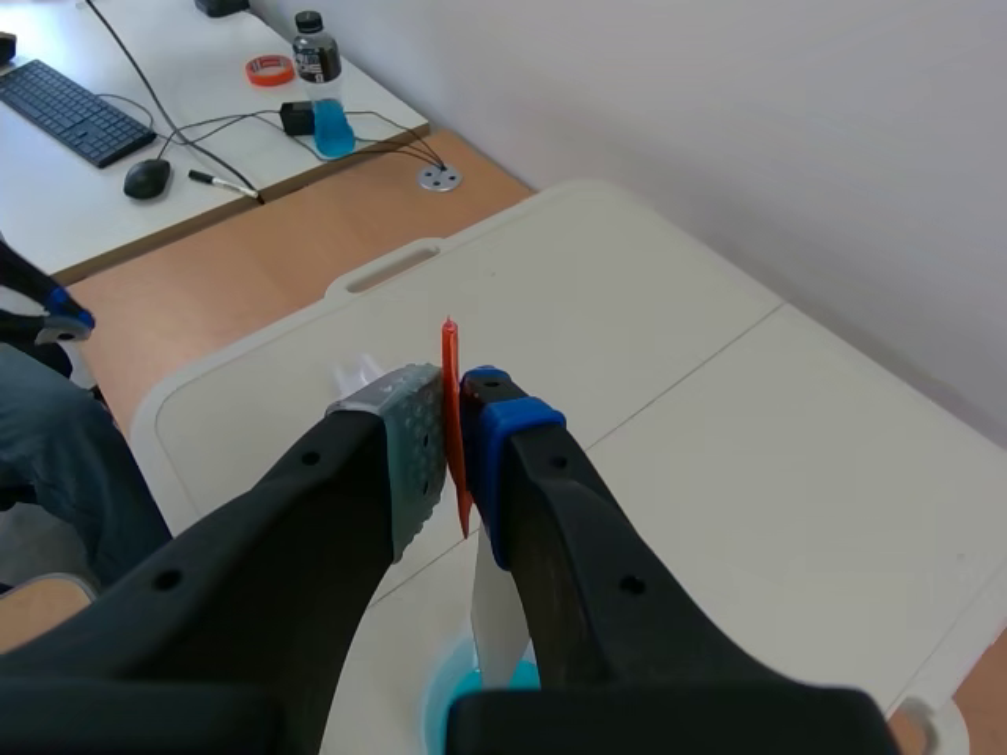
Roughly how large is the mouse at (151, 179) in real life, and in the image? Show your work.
Real size ≈ 6.4 cm
Edge pixels: (125, 179), (167, 179)
Size in pixels = 167 − 125 = 42 px
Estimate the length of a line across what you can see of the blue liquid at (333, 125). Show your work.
Real size ≈ 9.3 cm
Edge pixels: (332, 99), (335, 156)
Size in pixels = √((335 − 332)² + (156 − 99)²) = 57 px
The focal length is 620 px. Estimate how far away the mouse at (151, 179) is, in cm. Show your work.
Distance = focal length × real size ÷ size in pixels = 620 × 6.4 ÷ 42 = 94.5 cm
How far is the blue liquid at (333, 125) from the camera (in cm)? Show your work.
Distance = focal length × real size ÷ size in pixels = 620 × 9.3 ÷ 57 = 101.2 cm
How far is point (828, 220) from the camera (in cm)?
65.6
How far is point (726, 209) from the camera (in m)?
0.757
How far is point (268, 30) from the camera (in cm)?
136.2
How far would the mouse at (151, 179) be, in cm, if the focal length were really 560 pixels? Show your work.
Distance = focal length × real size ÷ size in pixels = 560 × 6.4 ÷ 42 = 85.3 cm
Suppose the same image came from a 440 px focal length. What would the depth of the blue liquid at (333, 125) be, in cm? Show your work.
Distance = focal length × real size ÷ size in pixels = 440 × 9.3 ÷ 57 = 71.8 cm
